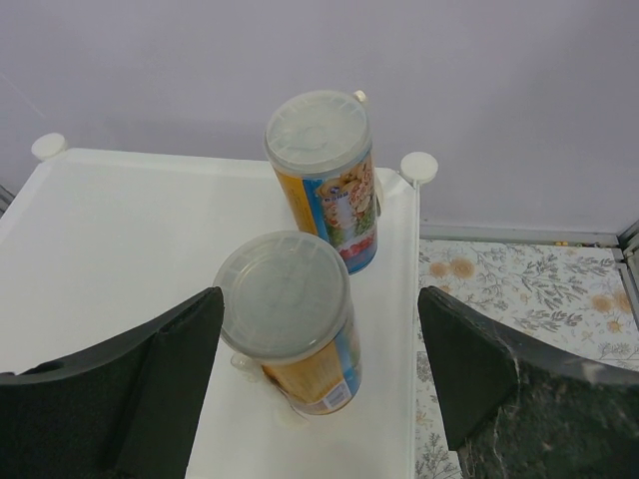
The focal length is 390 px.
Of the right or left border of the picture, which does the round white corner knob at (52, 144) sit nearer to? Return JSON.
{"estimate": "left"}

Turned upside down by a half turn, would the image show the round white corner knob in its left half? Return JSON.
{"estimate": "no"}

